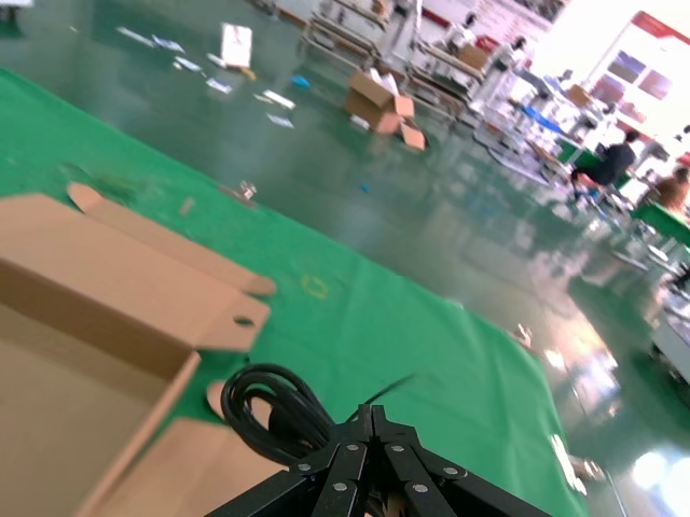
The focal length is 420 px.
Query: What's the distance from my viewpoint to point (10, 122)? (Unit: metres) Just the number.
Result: 0.633
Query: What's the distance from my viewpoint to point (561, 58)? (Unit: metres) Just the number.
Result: 6.284
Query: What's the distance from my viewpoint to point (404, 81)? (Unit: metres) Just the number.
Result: 6.316
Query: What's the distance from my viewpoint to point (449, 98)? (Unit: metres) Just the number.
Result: 6.561
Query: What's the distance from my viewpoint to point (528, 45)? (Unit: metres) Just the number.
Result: 6.337
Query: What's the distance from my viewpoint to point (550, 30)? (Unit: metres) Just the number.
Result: 6.187
